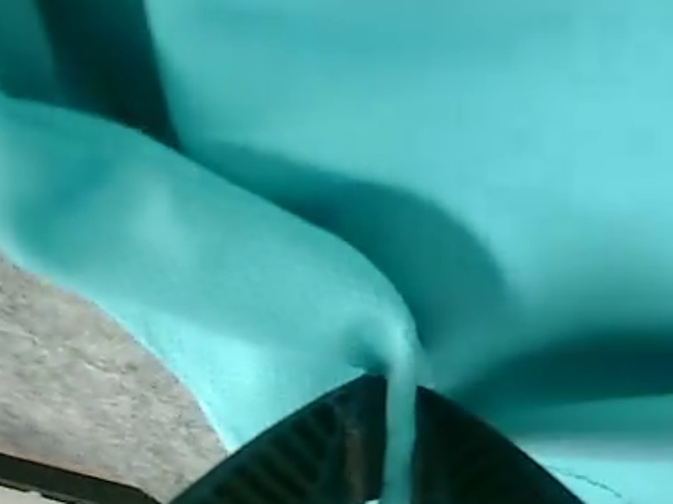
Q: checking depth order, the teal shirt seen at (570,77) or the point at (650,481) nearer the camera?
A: the teal shirt seen at (570,77)
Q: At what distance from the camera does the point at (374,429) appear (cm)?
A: 12.2 cm
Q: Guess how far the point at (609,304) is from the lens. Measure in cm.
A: 11.4 cm
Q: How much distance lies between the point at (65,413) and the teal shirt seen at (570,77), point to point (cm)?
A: 15.6 cm
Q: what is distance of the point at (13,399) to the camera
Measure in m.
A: 0.208 m
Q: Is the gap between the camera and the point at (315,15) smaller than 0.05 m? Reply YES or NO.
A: NO
